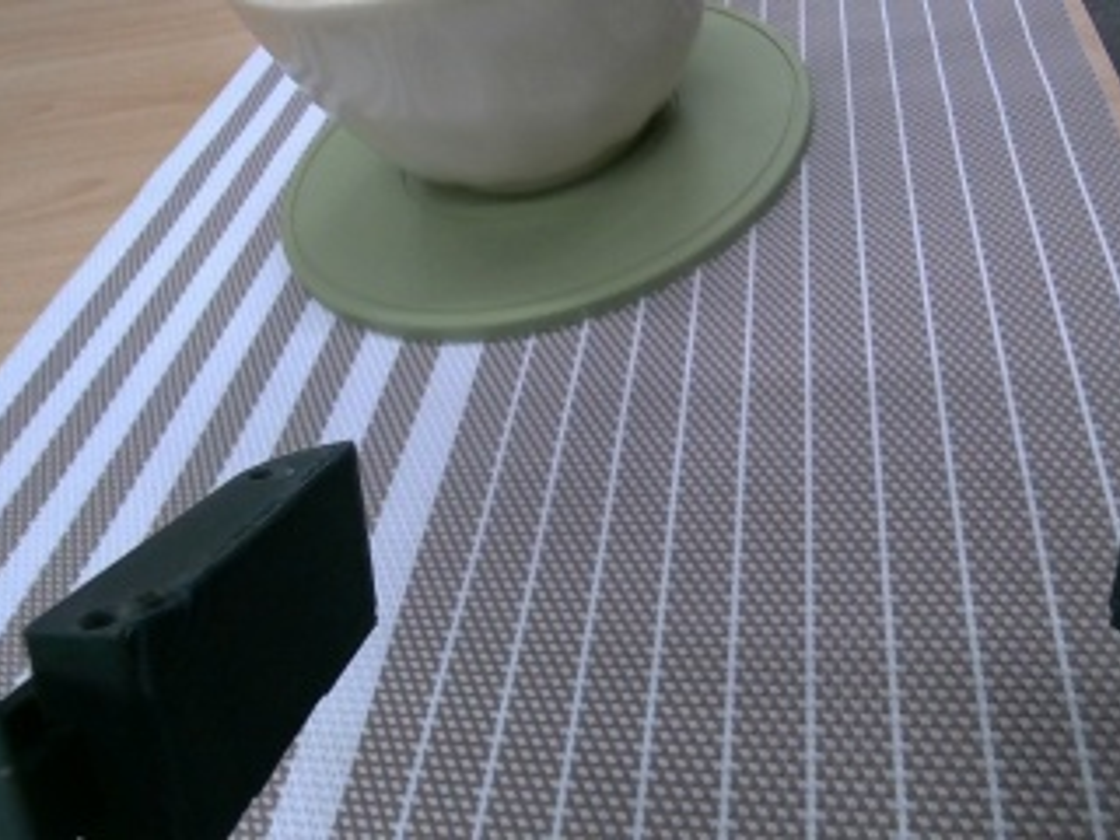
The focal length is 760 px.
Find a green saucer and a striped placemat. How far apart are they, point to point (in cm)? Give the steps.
Green saucer: at (439, 264), depth ≈ 19.8 cm
Striped placemat: at (747, 502), depth ≈ 14.4 cm
Offset across the image ≈ 9.4 cm
Depth offset = 19.8 − 14.4 = 5.4 cm
Total distance = √(offset across the image² + depth offset²) = √(9.4² + 5.4²) = 10.8 cm
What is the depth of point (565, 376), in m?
0.172
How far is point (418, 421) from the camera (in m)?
0.172
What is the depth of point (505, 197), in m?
0.210
